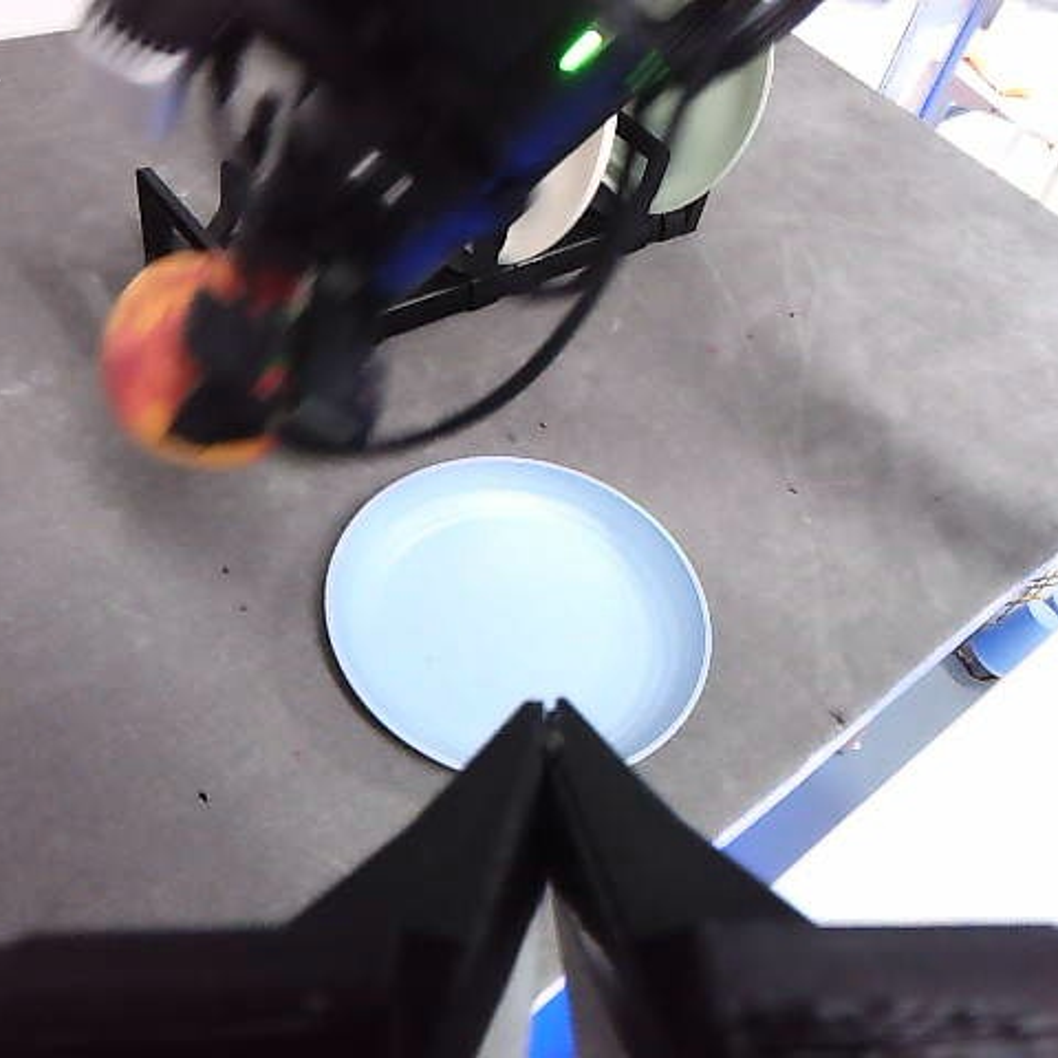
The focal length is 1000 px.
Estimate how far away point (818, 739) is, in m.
0.514
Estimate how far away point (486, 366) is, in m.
0.641
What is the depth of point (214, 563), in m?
0.511
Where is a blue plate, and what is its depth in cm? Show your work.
Position in the image: (497, 583)
Opposite edges: (327, 615), (706, 605)
Size in pixels = sqrt((706 - 327)**2 + (615 - 605)**2) = 379 px
Real size ~ 19.8 cm
Distance from the camera = focal length * real size / size in pixels = 1000 * 19.8 / 379 = 52.2 cm
